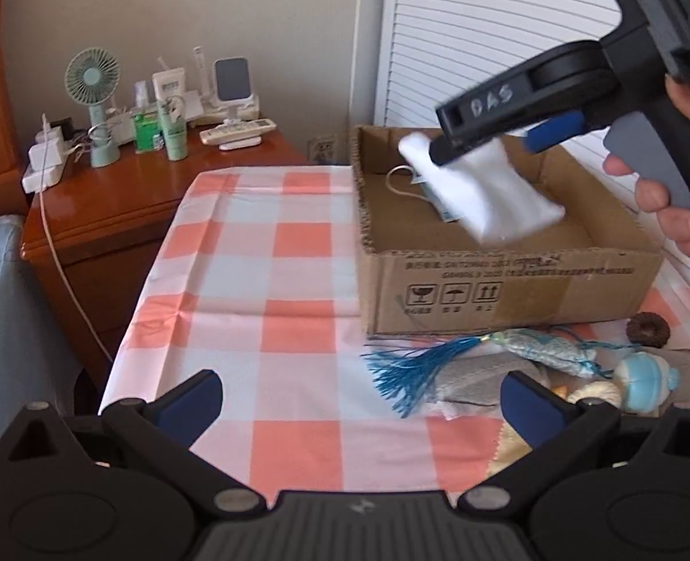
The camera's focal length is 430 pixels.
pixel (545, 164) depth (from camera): 48.8 centimetres.
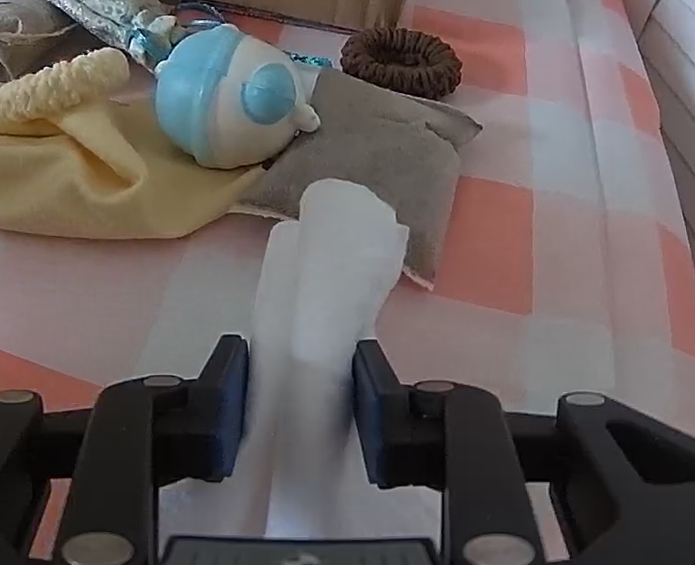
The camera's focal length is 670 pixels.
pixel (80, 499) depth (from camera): 6.5 centimetres.
